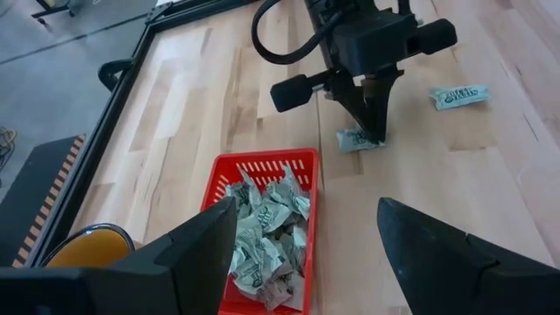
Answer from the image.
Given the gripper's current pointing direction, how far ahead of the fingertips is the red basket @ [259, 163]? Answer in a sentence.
The axial distance from the jaws to the red basket @ [259, 163] is 18.3 cm.
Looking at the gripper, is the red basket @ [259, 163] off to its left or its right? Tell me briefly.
Measured against the claw, the red basket @ [259, 163] lies left.
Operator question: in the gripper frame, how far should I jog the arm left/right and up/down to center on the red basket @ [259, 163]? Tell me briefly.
It's 3.5 cm to the left and 5.0 cm down.
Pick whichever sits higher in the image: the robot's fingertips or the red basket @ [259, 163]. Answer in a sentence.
The red basket @ [259, 163] is higher in the image.
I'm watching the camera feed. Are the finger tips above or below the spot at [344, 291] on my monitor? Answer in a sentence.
In the picture, the finger tips are above the spot at [344, 291].
